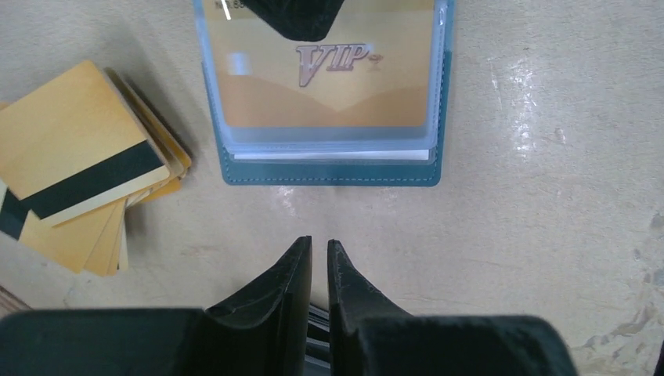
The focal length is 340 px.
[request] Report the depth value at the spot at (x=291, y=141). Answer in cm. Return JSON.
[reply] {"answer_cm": 15}
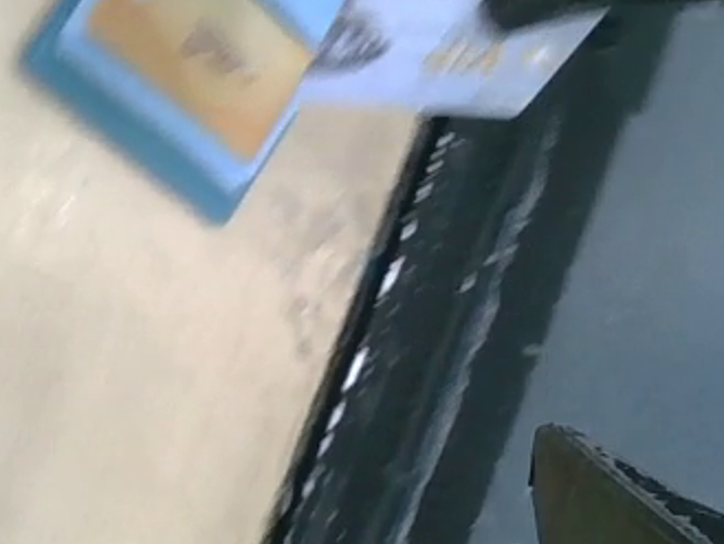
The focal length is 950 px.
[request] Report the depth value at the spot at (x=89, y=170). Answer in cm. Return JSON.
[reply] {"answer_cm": 35}
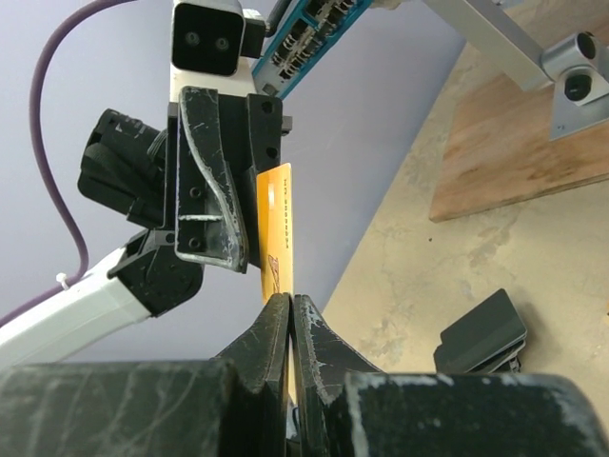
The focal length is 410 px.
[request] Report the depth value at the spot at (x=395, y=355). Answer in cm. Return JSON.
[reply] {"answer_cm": 54}
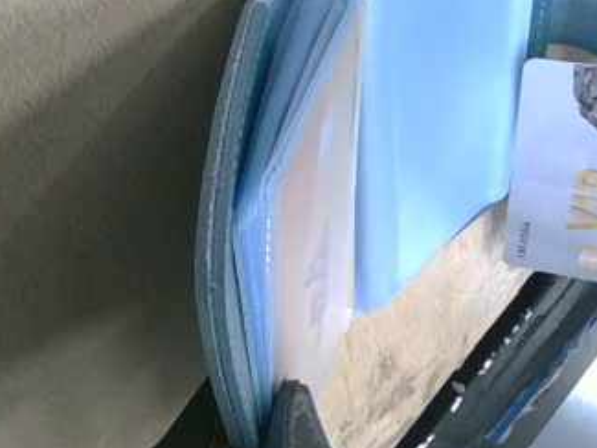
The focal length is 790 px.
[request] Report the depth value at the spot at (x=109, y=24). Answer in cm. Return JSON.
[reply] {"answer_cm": 12}
